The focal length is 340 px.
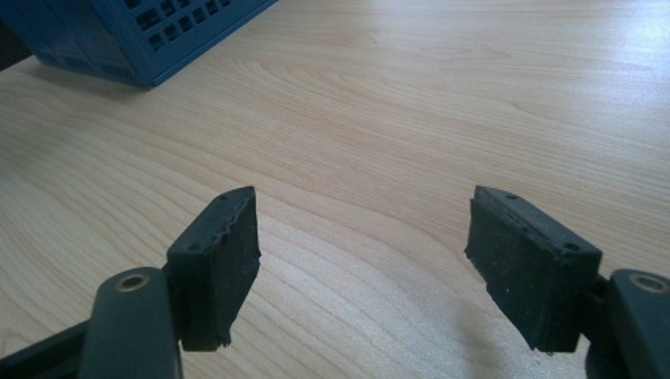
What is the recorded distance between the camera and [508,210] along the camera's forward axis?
0.083 m

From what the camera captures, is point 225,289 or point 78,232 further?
point 78,232

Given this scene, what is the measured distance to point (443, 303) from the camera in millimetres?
127

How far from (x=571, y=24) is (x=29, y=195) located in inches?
15.40

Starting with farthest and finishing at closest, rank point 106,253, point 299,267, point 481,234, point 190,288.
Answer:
point 106,253 > point 299,267 > point 481,234 > point 190,288

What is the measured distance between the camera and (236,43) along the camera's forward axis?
33.9cm

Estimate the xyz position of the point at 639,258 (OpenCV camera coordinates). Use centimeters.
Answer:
(11.0, 2.5, 12.3)

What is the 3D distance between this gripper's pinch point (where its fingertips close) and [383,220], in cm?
4.8

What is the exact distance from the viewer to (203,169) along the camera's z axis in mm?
212

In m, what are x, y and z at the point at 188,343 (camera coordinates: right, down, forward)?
(-0.030, 0.032, 0.071)

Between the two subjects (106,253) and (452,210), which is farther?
(106,253)

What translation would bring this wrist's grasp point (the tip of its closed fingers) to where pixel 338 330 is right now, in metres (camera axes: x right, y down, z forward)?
(-0.007, 0.047, 0.016)

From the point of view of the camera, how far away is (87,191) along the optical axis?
223 mm

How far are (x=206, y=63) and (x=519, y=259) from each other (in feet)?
1.055

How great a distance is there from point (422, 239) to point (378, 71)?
0.472 feet

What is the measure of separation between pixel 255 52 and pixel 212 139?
123 mm

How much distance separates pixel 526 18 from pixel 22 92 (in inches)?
19.87

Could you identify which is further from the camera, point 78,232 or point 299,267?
point 78,232

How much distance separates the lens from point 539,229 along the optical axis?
0.074 m

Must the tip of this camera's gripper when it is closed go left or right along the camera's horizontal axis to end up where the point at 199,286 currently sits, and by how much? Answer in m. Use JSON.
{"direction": "left", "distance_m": 0.035}

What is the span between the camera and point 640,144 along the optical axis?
15.5cm

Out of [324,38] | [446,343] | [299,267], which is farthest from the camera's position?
[324,38]

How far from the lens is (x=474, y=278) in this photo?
13.0 cm

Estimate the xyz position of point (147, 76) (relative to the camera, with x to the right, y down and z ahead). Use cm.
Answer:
(-16.8, -10.1, 30.7)

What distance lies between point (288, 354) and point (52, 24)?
375 millimetres

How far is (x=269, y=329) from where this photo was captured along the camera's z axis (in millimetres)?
134

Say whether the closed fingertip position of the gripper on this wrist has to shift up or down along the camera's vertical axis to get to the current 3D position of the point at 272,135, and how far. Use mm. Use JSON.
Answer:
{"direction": "up", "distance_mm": 41}
